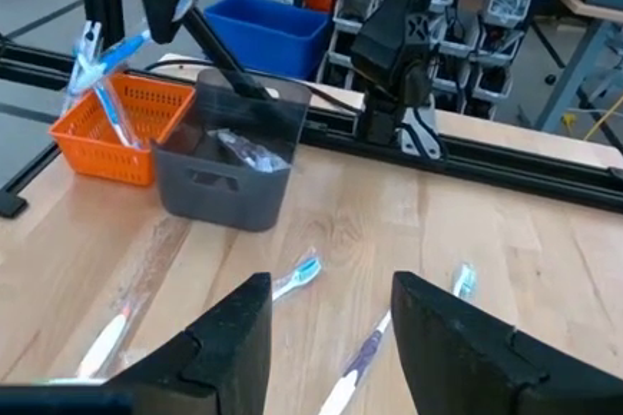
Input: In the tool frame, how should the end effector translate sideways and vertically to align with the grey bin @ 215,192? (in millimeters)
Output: 80 mm to the left / 84 mm down
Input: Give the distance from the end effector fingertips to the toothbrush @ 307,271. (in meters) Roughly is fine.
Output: 0.32 m
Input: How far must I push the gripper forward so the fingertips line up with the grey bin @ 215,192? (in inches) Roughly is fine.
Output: 13 in
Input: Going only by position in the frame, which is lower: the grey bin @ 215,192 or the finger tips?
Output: the finger tips
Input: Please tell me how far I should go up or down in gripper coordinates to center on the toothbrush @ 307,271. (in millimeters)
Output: 147 mm down
